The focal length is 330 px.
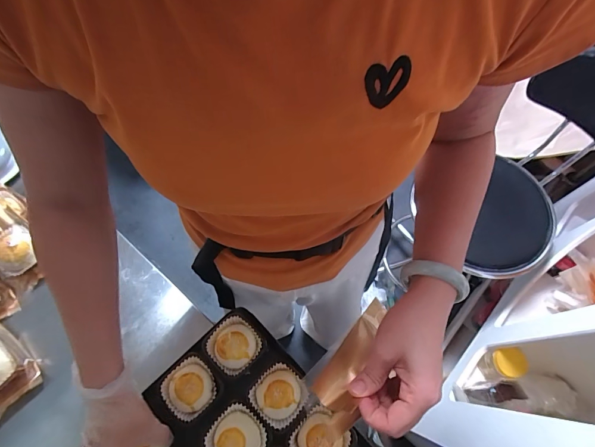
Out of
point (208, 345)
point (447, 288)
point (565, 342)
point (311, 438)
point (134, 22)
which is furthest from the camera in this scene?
point (565, 342)

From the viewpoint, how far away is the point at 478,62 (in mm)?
205

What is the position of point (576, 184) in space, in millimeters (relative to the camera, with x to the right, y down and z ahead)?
(975, -135, 1175)

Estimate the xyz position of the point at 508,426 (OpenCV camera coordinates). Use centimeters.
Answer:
(35.1, 33.9, 55.2)

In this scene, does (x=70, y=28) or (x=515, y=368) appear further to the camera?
(x=515, y=368)

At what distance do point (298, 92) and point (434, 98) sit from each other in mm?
87

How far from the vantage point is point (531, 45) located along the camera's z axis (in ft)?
0.674

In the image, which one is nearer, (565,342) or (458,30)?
(458,30)

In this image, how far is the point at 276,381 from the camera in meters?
0.440

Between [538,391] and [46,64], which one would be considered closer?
[46,64]

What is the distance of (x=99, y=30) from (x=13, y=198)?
56.4 centimetres

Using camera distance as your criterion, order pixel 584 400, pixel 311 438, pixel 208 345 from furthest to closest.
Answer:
pixel 584 400 > pixel 208 345 > pixel 311 438

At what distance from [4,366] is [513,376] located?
1004 mm

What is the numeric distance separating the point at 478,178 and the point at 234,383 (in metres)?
0.395

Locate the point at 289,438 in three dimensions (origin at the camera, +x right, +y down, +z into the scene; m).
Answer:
(-0.010, 0.279, 0.427)

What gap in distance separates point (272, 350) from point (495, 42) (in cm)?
42.8

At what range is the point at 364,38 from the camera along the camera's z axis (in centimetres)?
17.9

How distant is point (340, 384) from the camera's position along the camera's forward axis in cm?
29.3

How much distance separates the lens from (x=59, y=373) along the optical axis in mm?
503

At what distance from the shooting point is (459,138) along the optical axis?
0.330m

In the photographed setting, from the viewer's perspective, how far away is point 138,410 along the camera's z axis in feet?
1.222

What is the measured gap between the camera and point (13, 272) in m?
0.532

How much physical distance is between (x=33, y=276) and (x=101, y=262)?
11.69 inches
